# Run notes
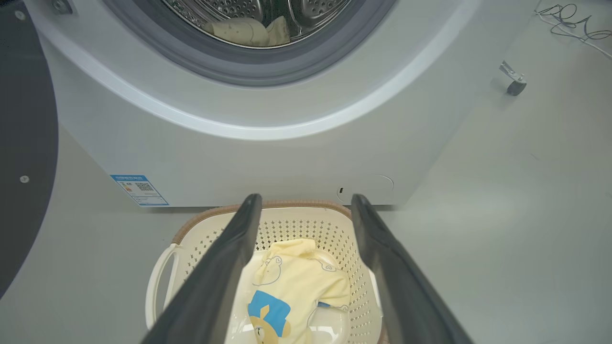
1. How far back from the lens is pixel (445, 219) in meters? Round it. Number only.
0.53
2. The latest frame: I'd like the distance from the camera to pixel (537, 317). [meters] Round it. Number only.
0.40
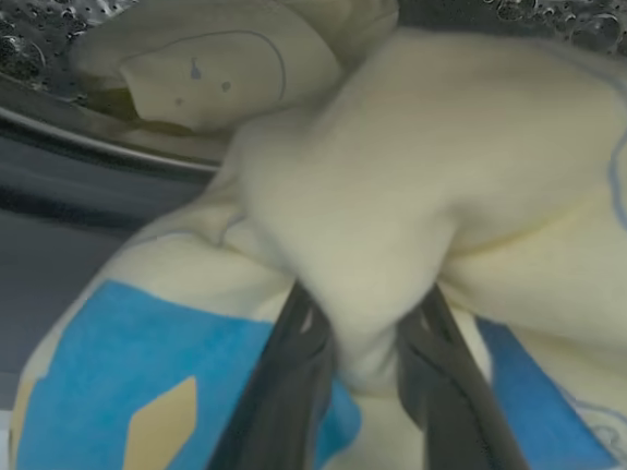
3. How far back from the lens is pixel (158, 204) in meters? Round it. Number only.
0.18
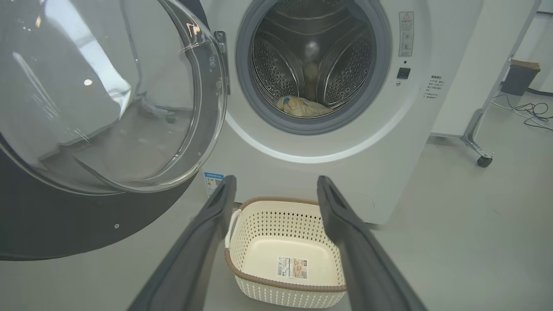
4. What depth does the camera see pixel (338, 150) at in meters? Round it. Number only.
0.56
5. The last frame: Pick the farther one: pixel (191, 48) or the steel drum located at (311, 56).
steel drum located at (311, 56)
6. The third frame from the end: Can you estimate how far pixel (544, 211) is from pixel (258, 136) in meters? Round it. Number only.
0.70
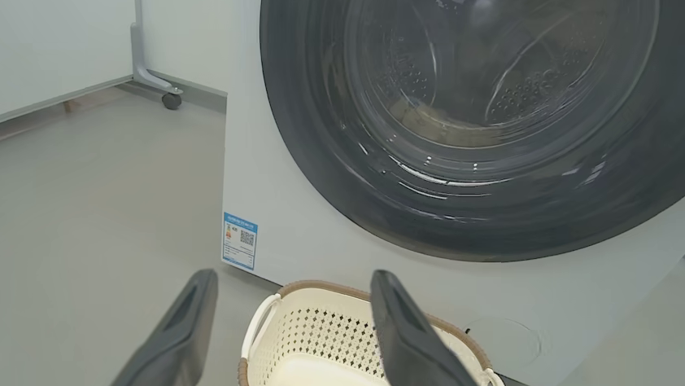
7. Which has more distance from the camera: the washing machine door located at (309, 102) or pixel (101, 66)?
pixel (101, 66)
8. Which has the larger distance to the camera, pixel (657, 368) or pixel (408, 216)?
pixel (657, 368)
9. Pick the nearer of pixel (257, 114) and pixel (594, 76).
pixel (594, 76)
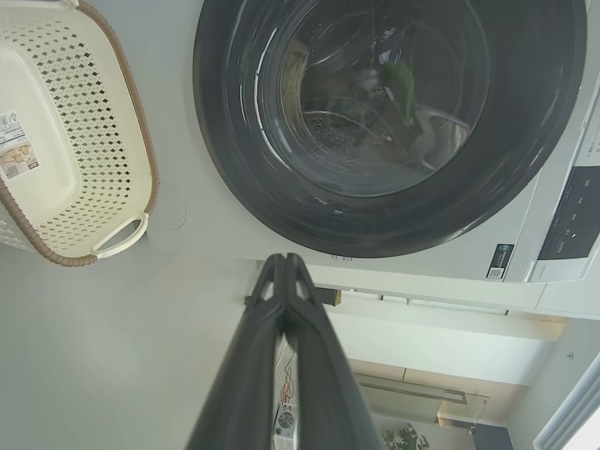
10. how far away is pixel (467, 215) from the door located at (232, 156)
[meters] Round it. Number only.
0.34
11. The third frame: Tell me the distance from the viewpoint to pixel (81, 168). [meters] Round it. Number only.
0.23
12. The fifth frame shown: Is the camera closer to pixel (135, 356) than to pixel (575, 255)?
No.
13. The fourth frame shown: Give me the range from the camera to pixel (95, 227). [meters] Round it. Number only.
0.78
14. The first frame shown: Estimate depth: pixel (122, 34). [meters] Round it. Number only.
0.24
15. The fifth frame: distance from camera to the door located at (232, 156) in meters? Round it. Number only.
0.45
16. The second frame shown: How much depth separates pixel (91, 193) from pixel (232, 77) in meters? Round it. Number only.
0.04
